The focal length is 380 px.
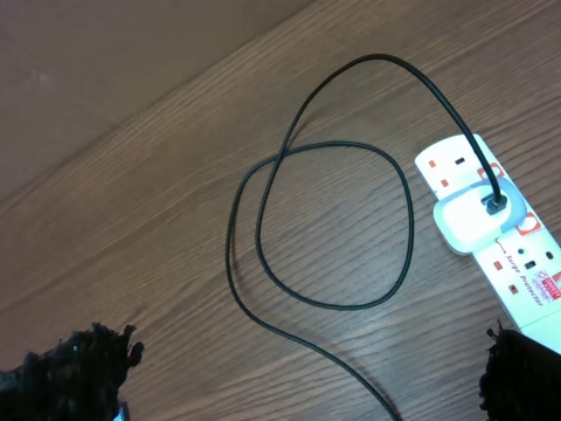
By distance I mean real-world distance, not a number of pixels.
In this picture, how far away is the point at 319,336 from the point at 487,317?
15.9cm

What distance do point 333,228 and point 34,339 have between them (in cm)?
42.7

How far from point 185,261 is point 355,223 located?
208mm

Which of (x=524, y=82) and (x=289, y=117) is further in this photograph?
(x=289, y=117)

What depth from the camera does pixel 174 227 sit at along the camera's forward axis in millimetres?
477

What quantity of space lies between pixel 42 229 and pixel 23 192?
0.079 metres

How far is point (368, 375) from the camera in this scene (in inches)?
13.93

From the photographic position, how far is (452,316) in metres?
0.337

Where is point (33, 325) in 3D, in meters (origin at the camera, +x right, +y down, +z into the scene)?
(-0.328, 0.153, 0.528)

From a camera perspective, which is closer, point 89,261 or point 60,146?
point 89,261

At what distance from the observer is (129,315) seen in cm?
47.4

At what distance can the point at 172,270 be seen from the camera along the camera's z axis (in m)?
0.464

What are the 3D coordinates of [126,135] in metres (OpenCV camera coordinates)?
(-0.212, -0.105, 0.543)

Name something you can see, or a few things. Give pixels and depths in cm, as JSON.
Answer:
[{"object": "white plug", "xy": [471, 216], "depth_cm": 29.5}]

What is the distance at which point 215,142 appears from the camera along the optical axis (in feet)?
1.585

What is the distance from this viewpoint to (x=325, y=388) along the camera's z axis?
366 mm

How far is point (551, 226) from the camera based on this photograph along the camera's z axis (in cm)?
32.1
